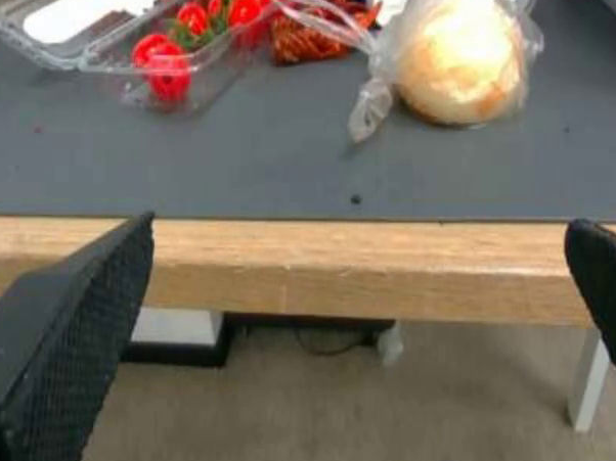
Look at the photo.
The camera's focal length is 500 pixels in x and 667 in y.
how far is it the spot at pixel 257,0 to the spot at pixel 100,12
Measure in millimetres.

About 128 millimetres.

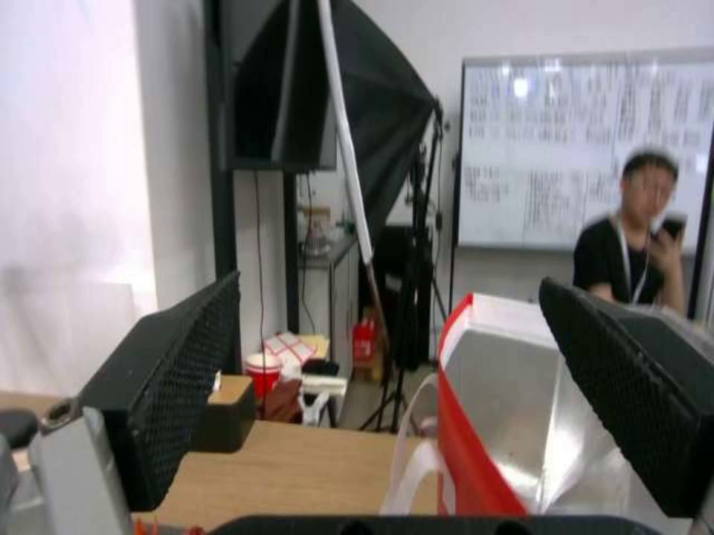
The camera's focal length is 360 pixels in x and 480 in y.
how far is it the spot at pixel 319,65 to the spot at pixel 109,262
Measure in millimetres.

About 771 millimetres.

